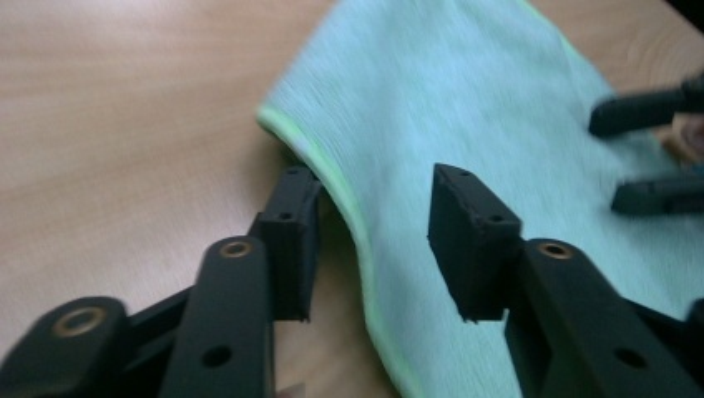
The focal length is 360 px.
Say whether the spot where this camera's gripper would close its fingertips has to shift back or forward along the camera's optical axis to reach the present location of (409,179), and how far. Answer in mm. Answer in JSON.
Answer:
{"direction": "forward", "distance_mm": 30}

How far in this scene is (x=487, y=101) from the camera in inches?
7.28

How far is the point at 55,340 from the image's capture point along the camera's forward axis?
0.051m

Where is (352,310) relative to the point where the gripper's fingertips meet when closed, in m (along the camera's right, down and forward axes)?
(-0.004, 0.040, 0.006)

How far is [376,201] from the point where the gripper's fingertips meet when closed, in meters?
0.012

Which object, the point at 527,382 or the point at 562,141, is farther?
the point at 562,141

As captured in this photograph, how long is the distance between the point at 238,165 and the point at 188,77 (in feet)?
0.138

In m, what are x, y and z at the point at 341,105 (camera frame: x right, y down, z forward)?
(-0.004, -0.031, 0.120)

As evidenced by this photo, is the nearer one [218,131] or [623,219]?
[218,131]

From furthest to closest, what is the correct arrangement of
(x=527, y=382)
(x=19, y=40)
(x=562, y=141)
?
(x=562, y=141), (x=19, y=40), (x=527, y=382)

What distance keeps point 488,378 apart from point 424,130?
0.328 feet

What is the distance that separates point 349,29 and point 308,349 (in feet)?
0.404

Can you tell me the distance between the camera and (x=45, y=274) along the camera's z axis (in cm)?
9.3

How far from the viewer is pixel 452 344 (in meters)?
0.106

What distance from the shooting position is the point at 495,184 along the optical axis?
16.0 cm

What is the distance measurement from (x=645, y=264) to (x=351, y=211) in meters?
0.155

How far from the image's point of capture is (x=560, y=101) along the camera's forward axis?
209mm

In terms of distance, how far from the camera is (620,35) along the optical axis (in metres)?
0.297

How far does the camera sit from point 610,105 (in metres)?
0.192

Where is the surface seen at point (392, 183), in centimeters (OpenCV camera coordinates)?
(1.5, -0.6, 13.1)

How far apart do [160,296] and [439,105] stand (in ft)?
0.454

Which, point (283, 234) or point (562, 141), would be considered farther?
point (562, 141)

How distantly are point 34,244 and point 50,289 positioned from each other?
0.014 metres

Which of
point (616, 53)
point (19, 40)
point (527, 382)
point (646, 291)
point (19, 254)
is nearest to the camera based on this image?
point (527, 382)

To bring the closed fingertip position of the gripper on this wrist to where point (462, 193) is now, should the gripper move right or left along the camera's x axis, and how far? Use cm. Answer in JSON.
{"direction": "right", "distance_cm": 2.1}

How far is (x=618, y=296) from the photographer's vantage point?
0.059 metres

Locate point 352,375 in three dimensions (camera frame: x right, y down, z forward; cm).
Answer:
(0.0, 5.3, 10.7)
